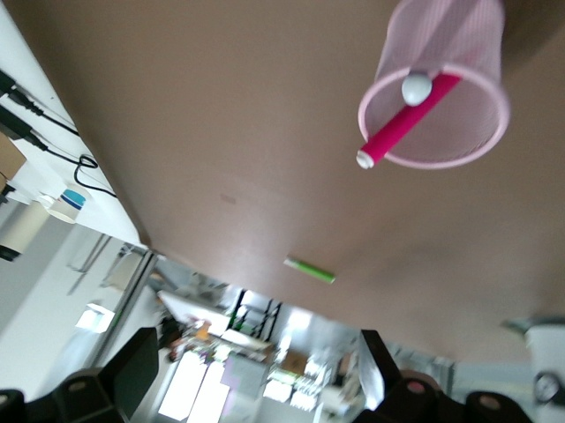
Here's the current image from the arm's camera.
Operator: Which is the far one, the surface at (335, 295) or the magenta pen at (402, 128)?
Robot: The surface at (335, 295)
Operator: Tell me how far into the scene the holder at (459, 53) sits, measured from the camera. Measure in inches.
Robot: 7.7 in
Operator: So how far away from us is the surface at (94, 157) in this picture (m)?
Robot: 0.678 m
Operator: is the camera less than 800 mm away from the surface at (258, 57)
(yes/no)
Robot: Yes
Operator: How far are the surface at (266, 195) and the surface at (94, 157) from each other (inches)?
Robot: 14.6 in
